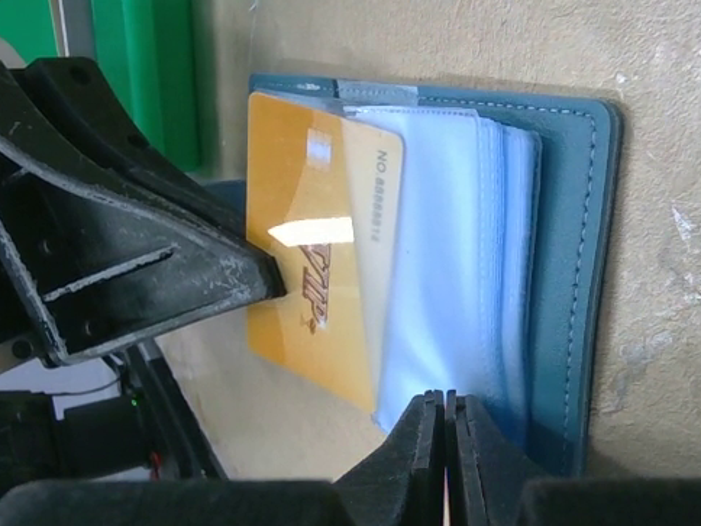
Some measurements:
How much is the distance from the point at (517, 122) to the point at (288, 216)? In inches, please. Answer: approximately 3.3 in
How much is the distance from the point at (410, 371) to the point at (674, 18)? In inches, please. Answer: approximately 4.1 in
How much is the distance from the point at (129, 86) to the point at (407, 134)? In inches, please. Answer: approximately 8.0 in
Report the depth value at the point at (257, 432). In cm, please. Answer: approximately 33.7 cm
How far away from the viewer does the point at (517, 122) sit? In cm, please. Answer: approximately 12.4 cm
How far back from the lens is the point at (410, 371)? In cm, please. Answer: approximately 16.3 cm
